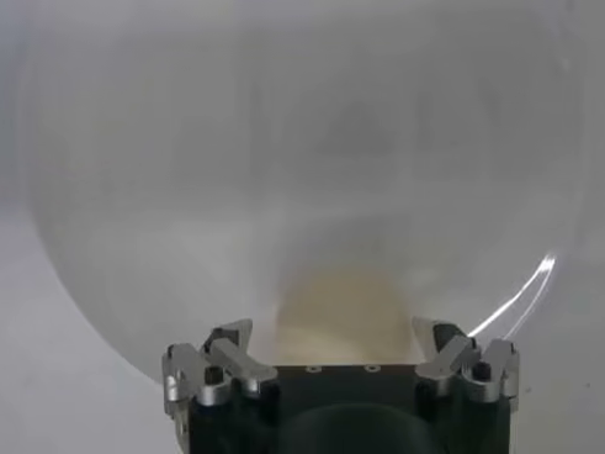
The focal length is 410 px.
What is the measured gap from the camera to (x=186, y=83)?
22.4 centimetres

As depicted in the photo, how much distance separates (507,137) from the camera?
0.759ft

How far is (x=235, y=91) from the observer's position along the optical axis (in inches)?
8.86

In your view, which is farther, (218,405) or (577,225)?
(577,225)

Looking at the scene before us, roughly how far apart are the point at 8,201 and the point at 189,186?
10.0cm

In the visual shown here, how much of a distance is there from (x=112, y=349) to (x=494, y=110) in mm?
261

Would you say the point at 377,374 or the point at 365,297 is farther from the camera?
the point at 365,297

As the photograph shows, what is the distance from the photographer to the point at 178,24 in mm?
219

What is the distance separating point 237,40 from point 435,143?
0.123 metres

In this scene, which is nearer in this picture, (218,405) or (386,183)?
(218,405)

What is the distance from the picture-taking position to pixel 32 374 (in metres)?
0.240

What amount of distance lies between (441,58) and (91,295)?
0.783ft

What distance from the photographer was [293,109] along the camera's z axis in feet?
0.745

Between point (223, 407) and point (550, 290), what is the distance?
0.679ft

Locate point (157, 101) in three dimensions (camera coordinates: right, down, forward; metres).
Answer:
(-0.079, -0.068, 0.225)

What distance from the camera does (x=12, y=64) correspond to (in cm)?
22.2

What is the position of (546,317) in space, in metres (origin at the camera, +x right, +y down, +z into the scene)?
(0.151, 0.056, 0.246)

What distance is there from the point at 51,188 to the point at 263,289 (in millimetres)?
129

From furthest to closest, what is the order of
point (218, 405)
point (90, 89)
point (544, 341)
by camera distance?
point (544, 341) → point (90, 89) → point (218, 405)

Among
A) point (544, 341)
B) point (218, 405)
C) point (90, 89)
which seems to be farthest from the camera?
point (544, 341)

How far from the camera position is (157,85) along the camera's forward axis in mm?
223

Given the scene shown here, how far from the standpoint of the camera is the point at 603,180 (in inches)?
9.43

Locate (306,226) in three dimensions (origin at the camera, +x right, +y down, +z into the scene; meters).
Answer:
(0.002, 0.000, 0.235)
